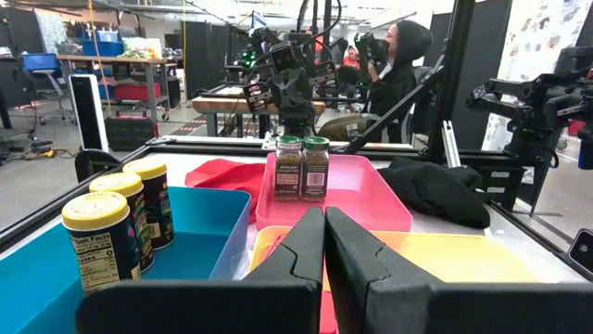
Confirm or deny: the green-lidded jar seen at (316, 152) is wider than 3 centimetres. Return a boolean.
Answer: True
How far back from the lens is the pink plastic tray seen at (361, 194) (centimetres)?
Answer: 55.8 centimetres.
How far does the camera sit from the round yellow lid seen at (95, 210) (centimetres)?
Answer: 25.6 centimetres.
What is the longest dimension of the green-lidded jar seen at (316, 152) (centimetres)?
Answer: Around 11.2 centimetres, longest side.
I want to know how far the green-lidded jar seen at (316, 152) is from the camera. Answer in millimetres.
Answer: That's 497 millimetres.
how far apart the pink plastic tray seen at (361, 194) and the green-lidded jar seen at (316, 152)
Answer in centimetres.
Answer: About 13.0 centimetres apart.
